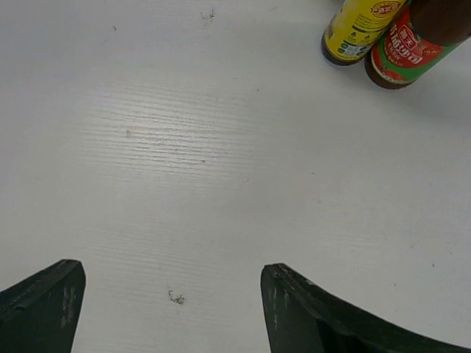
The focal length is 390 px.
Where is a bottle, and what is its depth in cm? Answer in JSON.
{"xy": [446, 10], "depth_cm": 25.8}
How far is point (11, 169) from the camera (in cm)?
36.5
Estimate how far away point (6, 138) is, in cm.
36.8
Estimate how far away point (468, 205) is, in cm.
35.3
